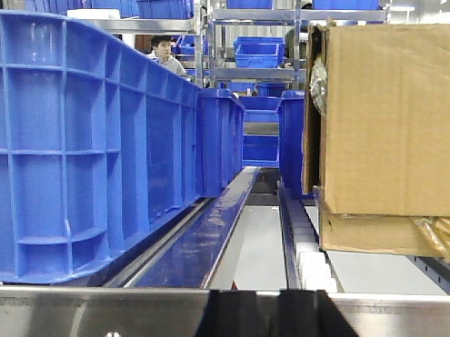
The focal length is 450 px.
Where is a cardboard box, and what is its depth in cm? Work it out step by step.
Position in the image: (431, 133)
Endpoints: (438, 24), (438, 256)
Span in the image = 256 − 24 = 232 px
Physical span ≈ 18.9 cm
Distance = focal length × physical span ÷ span in the image = 450 × 18.9 ÷ 232 = 36.7 cm
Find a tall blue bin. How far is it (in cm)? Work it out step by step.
Position in the image: (76, 142)
Endpoints: (88, 24), (88, 274)
Span in the image = 274 − 24 = 250 px
Physical span ≈ 15.8 cm
Distance = focal length × physical span ÷ span in the image = 450 × 15.8 ÷ 250 = 28.4 cm
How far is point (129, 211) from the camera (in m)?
0.371
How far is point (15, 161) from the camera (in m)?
0.272
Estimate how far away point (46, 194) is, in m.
0.281
